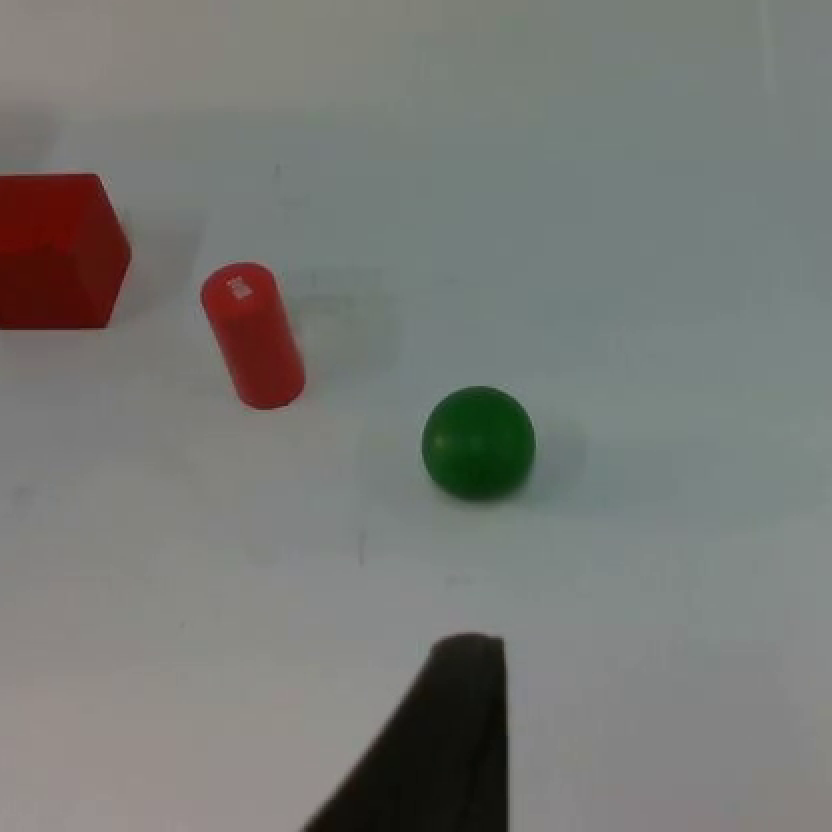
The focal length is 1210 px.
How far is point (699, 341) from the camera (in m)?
0.53
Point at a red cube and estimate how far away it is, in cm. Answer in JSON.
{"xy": [45, 249], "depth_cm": 50.7}
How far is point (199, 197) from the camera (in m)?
0.60
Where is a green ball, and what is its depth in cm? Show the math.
Position in the image: (477, 443)
Edges: (421, 444), (535, 444)
Size in pixels = 535 - 421 = 114 px
Physical size ≈ 4.3 cm
Distance from the camera = focal length · physical size / size in pixels = 1210 · 4.3 / 114 = 45.6 cm
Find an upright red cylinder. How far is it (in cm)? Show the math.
Position in the image: (255, 335)
Edges: (220, 348), (288, 323)
Size in pixels = √((288 - 220)² + (348 - 323)²) = 72 px
Physical size ≈ 2.8 cm
Distance from the camera = focal length · physical size / size in pixels = 1210 · 2.8 / 72 = 47.1 cm
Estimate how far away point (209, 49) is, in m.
0.68
